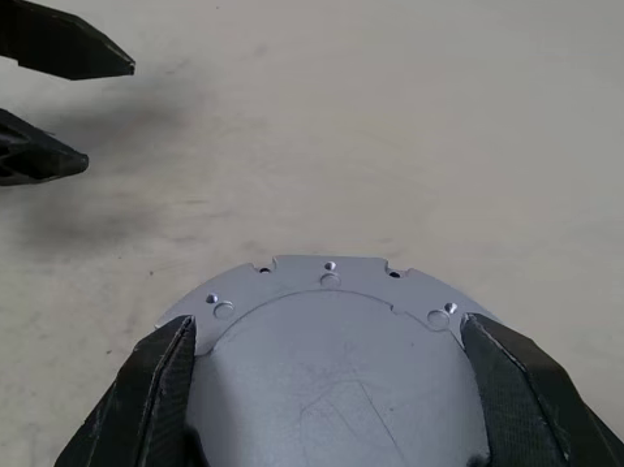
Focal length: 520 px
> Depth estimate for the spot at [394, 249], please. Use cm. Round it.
16 cm.
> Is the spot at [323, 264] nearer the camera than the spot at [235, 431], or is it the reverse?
The spot at [235, 431].
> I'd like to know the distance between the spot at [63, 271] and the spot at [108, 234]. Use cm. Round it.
2 cm.
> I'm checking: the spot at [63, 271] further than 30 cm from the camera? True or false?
False.
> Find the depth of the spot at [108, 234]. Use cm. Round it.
16 cm.
